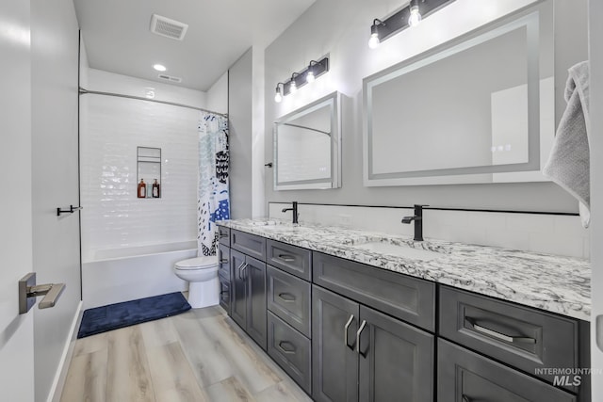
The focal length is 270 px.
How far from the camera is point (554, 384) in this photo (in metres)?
0.62

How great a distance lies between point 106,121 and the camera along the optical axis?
344 cm

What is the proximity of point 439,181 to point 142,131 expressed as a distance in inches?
149

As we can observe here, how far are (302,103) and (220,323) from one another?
209 cm

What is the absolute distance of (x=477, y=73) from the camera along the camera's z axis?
1.27 metres

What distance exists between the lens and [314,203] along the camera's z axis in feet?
7.48

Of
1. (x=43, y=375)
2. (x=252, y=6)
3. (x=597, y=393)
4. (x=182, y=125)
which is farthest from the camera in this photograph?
(x=182, y=125)

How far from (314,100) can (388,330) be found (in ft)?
6.10

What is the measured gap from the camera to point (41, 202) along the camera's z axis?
127cm

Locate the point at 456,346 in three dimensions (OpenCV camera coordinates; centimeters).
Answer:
(46, 43, 79)

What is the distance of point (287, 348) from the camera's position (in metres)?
1.56

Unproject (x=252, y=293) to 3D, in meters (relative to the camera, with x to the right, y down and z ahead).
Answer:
(-0.35, 0.66, 1.94)

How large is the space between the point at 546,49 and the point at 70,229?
311 cm

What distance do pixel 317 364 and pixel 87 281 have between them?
2.63m

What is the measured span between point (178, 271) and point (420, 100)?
2558 millimetres

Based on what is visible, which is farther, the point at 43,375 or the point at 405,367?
the point at 43,375

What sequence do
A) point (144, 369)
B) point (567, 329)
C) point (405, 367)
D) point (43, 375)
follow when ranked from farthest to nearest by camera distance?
point (144, 369) → point (43, 375) → point (405, 367) → point (567, 329)

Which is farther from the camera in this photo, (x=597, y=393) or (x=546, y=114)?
(x=546, y=114)

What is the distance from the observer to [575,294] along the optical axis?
64cm

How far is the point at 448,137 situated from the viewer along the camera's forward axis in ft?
4.55

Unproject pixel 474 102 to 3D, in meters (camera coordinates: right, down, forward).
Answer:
(0.82, -0.47, 1.28)

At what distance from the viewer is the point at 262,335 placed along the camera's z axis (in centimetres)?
182

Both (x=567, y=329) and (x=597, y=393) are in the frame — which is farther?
(x=567, y=329)
